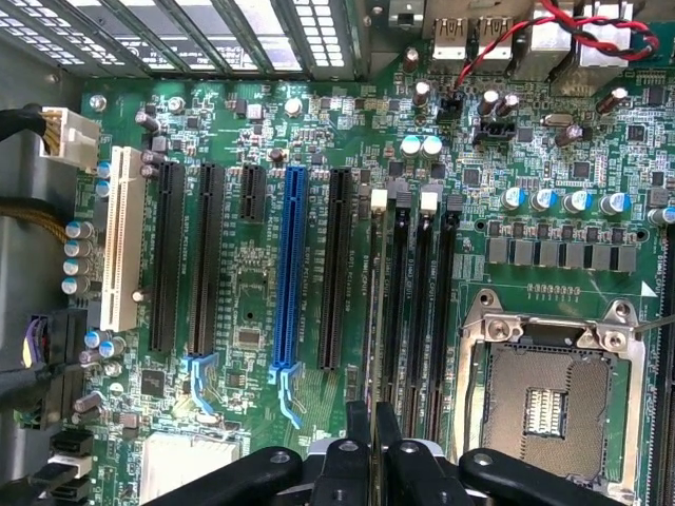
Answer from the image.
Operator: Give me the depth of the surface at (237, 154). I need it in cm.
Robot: 19.9
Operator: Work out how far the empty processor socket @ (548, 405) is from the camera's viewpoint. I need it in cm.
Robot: 18.0
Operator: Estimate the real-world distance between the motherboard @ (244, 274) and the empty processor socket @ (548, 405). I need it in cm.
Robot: 15.0
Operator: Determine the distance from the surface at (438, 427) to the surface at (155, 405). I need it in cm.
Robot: 13.7
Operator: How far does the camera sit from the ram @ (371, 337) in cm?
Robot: 19.0
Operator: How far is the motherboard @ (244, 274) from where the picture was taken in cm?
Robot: 19.9
